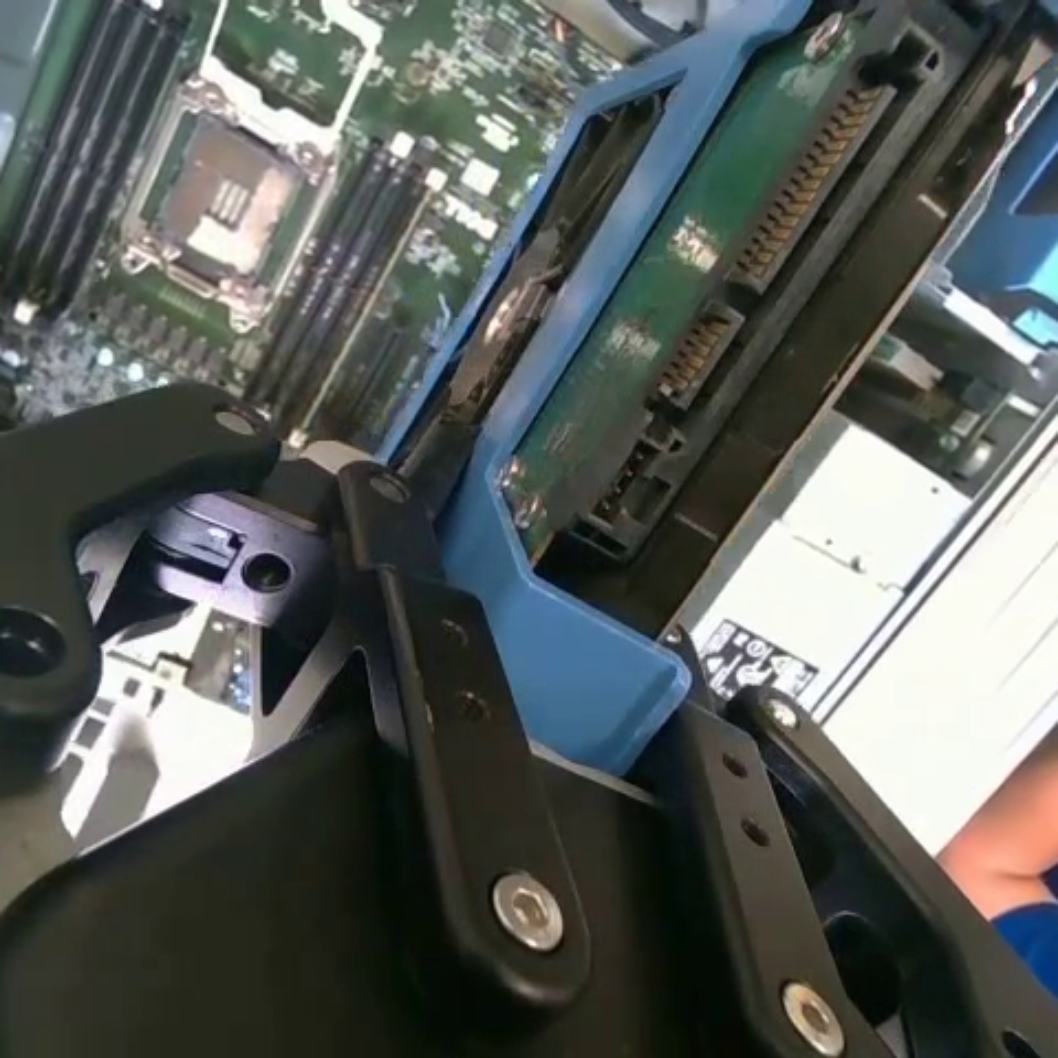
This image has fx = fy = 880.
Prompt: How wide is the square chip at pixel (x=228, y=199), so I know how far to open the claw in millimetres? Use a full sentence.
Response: The square chip at pixel (x=228, y=199) measures 50 mm across.

